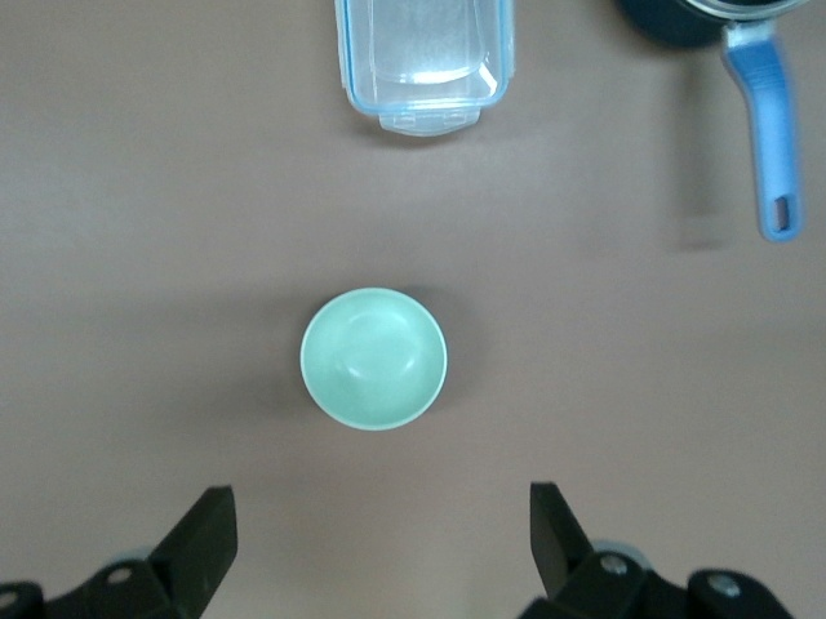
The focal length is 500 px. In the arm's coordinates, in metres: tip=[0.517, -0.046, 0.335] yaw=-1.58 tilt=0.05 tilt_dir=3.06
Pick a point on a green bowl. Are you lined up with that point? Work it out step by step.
Green bowl: pixel (374, 348)
Spot straight below the gripper: (403, 316)
Gap right in the image ≈ -0.028 m
Gap up in the image ≈ -0.032 m
Image right, in the arm's axes = (cos(yaw), sin(yaw)) = (cos(-1.58), sin(-1.58)) = (-0.009, -1.000)
Image up, in the arm's axes = (-sin(yaw), cos(yaw)) = (1.000, -0.009)
Move = gap right * image right + gap up * image up = -0.028 * (-0.009, -1.000) + (-0.032) * (1.000, -0.009) = (-0.032, 0.028) m
Goal = tip + move = (0.517, -0.046) + (-0.032, 0.028) = (0.485, -0.018) m
Length of the move = sqrt((-0.032)^2 + 0.028^2) = 0.043 m
Lined up (within 0.02 m)? 0.043 >= 0.02, so no
